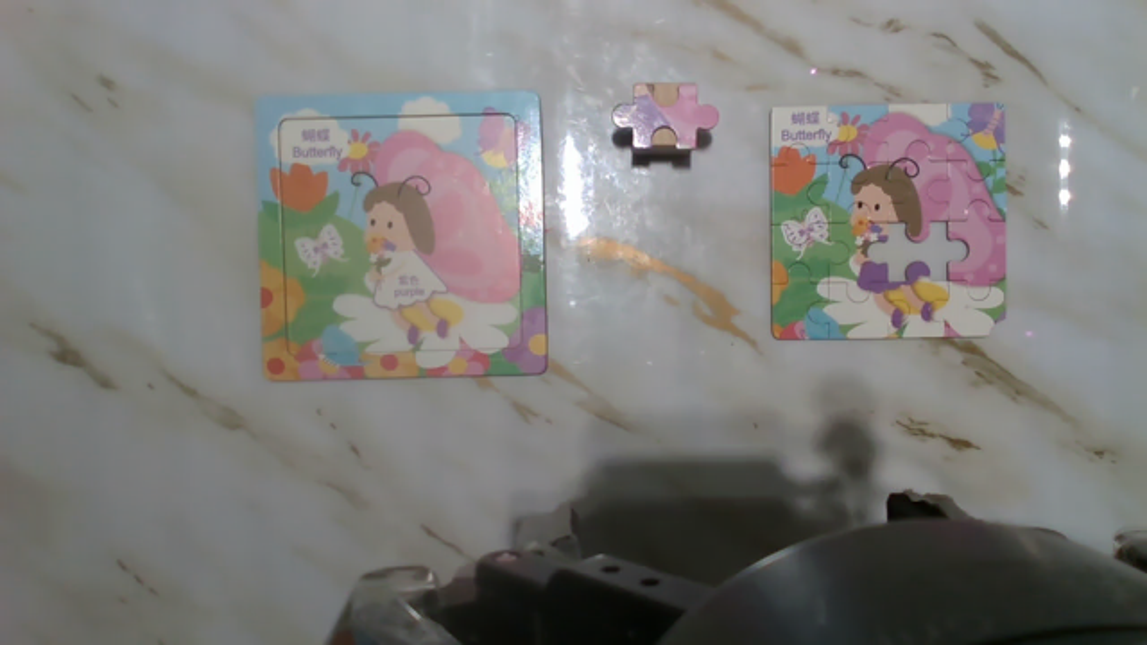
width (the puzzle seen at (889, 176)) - 12 centimetres
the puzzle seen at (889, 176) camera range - 42 centimetres
